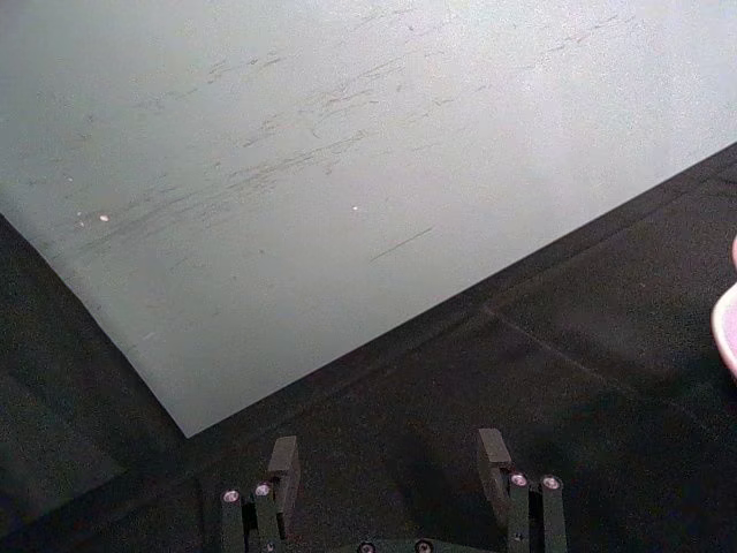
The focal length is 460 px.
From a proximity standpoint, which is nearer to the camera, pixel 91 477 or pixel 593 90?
pixel 91 477

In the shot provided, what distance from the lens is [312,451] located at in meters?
0.34

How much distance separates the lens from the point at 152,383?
681mm

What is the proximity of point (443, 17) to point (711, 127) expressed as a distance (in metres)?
0.65

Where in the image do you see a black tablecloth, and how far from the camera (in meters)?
[599, 381], 0.308 meters

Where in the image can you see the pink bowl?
(728, 328)

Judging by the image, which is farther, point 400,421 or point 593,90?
point 593,90

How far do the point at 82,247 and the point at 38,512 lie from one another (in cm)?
31.8

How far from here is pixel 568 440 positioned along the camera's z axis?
0.916 ft

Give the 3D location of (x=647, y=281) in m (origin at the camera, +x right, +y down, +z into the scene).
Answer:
(0.228, 0.010, 0.370)

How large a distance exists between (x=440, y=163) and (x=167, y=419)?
22.78 inches

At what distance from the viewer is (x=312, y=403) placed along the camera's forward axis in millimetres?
388

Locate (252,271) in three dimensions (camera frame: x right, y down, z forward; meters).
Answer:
(-0.178, 0.003, 0.686)

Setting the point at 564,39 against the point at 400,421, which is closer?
the point at 400,421

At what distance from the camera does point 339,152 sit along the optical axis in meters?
0.68

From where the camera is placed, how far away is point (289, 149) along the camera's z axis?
0.65 metres

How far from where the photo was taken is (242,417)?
0.41 metres

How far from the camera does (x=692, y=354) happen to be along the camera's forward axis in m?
0.30

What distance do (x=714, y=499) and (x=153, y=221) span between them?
63.9 cm
